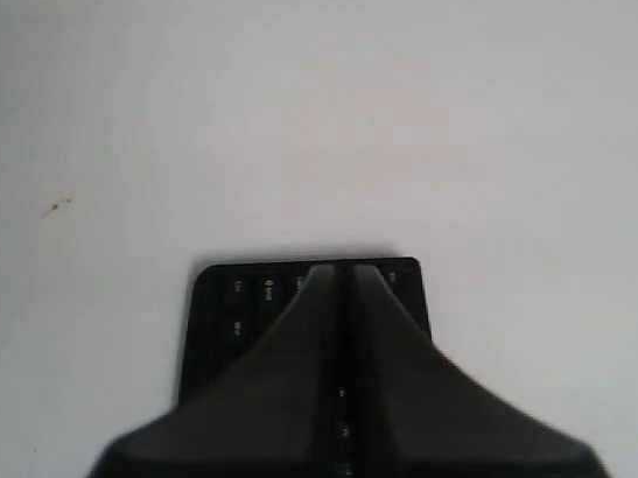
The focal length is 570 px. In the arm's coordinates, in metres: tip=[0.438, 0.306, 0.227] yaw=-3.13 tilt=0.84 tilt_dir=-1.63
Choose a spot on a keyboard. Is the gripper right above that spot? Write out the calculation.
Keyboard: pixel (237, 302)
Where the gripper would land: (295, 427)
Error right in the image ≈ -0.038 m
Error up in the image ≈ 0.066 m
Image right, in the arm's axes = (cos(yaw), sin(yaw)) = (cos(-3.13), sin(-3.13)) = (-1.000, -0.012)
Image up, in the arm's axes = (-sin(yaw), cos(yaw)) = (0.012, -1.000)
Move = error right · image right + error up · image up = -0.038 · (-1.000, -0.012) + 0.066 · (0.012, -1.000) = (0.039, -0.066) m
Target = tip + move = (0.438, 0.306) + (0.039, -0.066) = (0.477, 0.240) m
Length of the move = √(0.039² + (-0.066)²) = 0.077 m
Lined up (within 0.02 m)? 0.077 ≥ 0.02, so no
